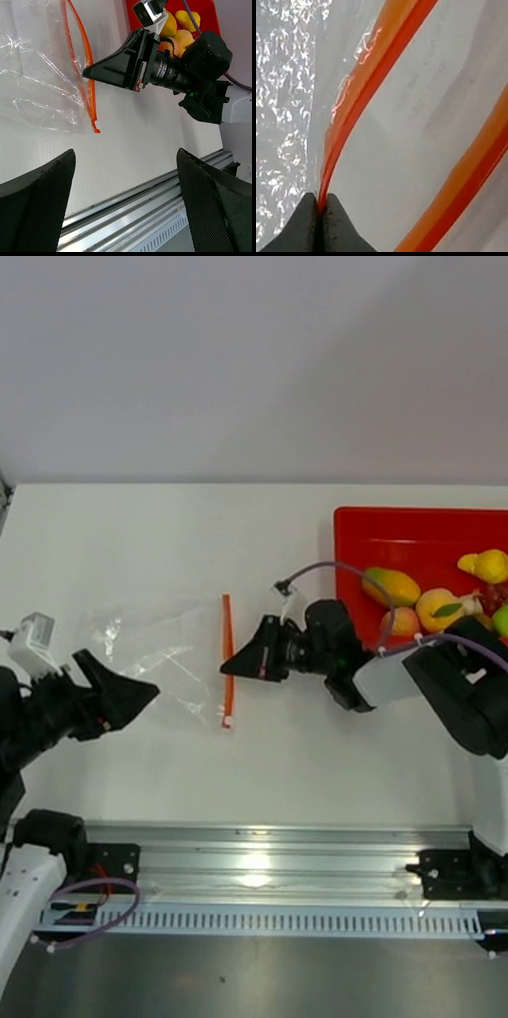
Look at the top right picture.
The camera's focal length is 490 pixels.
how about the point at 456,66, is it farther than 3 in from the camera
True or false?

True

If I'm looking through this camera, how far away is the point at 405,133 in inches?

8.9

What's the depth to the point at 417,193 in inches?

8.6

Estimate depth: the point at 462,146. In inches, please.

7.9

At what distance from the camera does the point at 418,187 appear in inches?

8.6

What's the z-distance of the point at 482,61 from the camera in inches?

7.7

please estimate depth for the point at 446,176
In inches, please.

8.1

